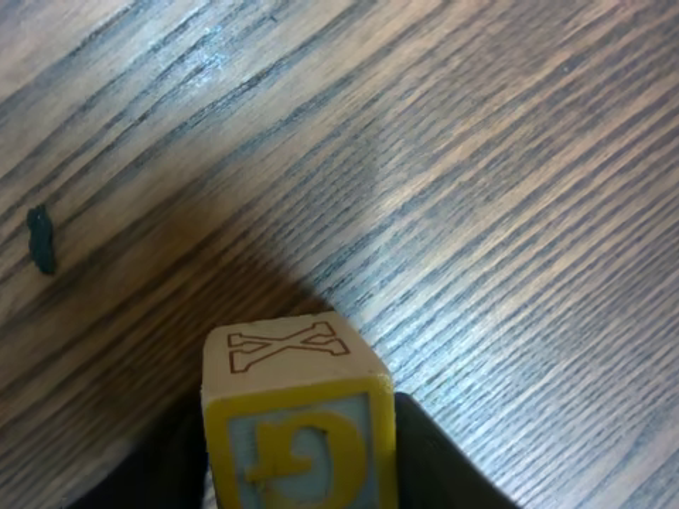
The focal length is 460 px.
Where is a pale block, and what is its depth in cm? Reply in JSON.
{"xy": [296, 412], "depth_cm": 7.0}
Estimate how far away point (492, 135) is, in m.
0.097
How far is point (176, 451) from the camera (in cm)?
7.0
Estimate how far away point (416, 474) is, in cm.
6.9
